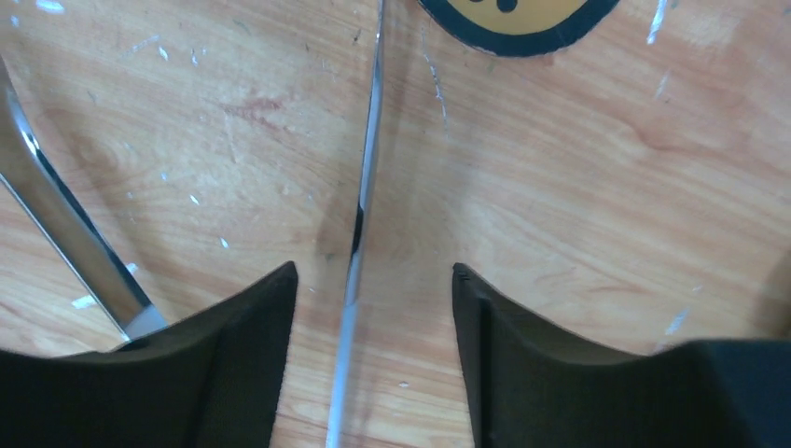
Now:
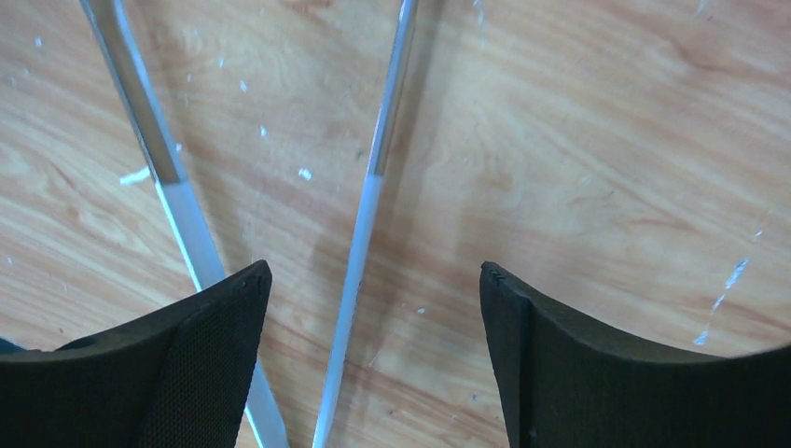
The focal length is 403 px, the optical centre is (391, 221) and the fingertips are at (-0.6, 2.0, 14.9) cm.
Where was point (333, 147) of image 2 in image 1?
[302, 252]
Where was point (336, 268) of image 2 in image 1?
[319, 359]
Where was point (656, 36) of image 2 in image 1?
[617, 121]
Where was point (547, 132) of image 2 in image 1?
[513, 219]
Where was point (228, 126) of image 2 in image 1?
[185, 241]
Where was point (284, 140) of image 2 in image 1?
[249, 250]
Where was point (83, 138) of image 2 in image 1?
[18, 266]
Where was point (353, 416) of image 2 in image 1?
out of view
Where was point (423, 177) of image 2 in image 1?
[398, 272]
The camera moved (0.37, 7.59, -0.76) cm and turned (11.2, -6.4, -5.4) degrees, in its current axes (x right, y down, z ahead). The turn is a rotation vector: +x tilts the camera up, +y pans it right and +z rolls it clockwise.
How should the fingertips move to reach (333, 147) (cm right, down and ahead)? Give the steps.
In image 1: (302, 252)
Lens distortion: small
Corrected for the turn = (302, 252) rotated by (-11.2, 6.4, 5.4) degrees = (340, 325)
Disparity in y = 325 − 147 = 178 px
Pixels from centre = 325 − 221 = 104 px
Depth = (focal length × move down − pixels from centre × move ahead) / disparity = (403 × 7.59 − 104 × (-0.76)) / 178 = (3058.77 − (-79.04)) / 178 = 3137.81 / 178 = 17.6 cm
Right of the camera = (x − centre x) × depth / focal length = (333 − 391) × 17.6 / 403 = -2.5 cm
Down from the camera = (y − centre y) × depth / focal length = (147 − 221) × 17.6 / 403 = -3.2 cm
Offset = (right, down, depth) − fingertips = (-2.5, -3.2, 17.6) − (-0.6, 2.0, 14.9) = (-1.9, -5.2, 2.7) cm
Between the fingers? no
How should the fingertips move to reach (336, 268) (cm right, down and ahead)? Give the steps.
In image 1: (319, 359)
Lens distortion: small
Corrected for the turn = (319, 359) rotated by (-11.2, 6.4, 5.4) degrees = (343, 445)
Disparity in y = 445 − 268 = 177 px
Pixels from centre = 445 − 221 = 224 px
Depth = (focal length × move down − pixels from centre × move ahead) / disparity = (403 × 7.59 − 224 × (-0.76)) / 177 = (3058.77 − (-170.24)) / 177 = 3229.01 / 177 = 18.2 cm
Right of the camera = (x − centre x) × depth / focal length = (336 − 391) × 18.2 / 403 = -2.5 cm
Down from the camera = (y − centre y) × depth / focal length = (268 − 221) × 18.2 / 403 = 2.1 cm
Offset = (right, down, depth) − fingertips = (-2.5, 2.1, 18.2) − (-0.6, 2.0, 14.9) = (-1.9, 0.1, 3.3) cm
Between the fingers? no
